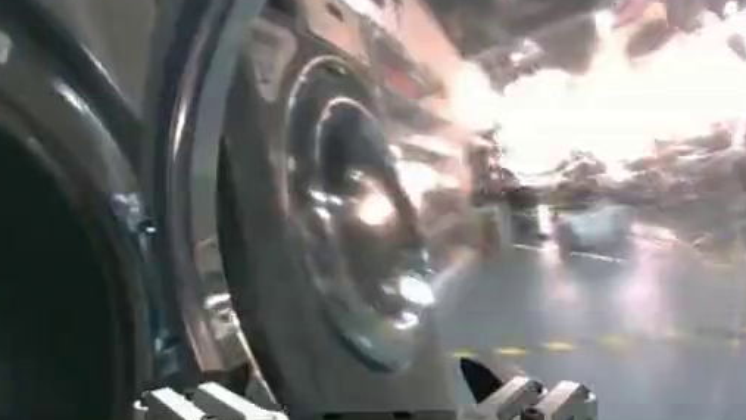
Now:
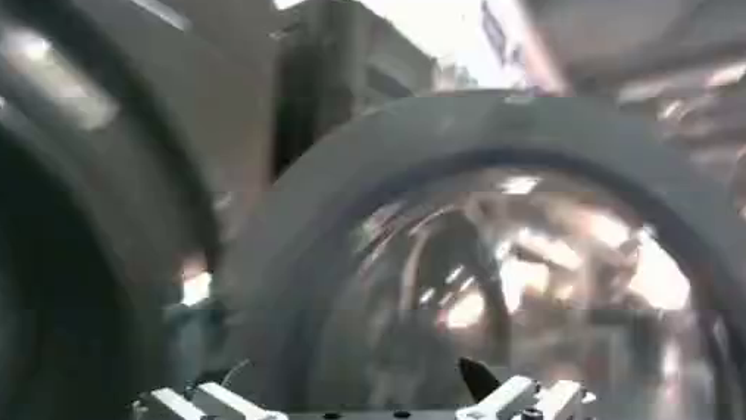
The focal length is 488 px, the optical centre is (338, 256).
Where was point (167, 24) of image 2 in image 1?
out of view
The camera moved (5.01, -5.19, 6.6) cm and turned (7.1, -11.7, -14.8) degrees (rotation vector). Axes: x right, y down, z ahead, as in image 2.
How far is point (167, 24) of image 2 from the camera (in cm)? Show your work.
In image 1: out of view, so can't triangulate
Depth: about 41.3 cm
